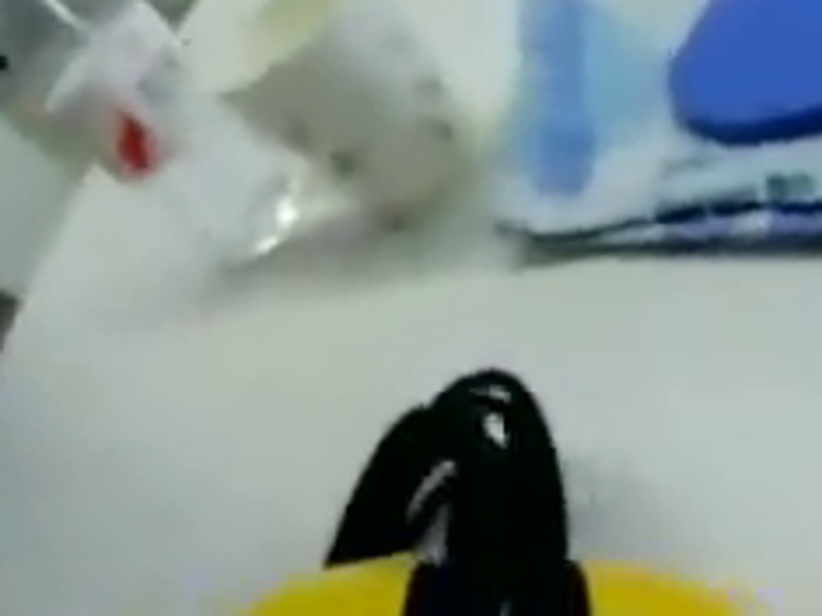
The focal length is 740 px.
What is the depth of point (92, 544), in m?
0.27
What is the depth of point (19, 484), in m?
0.34
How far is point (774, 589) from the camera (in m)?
0.13
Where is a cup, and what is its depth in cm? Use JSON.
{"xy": [334, 75], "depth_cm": 21.3}
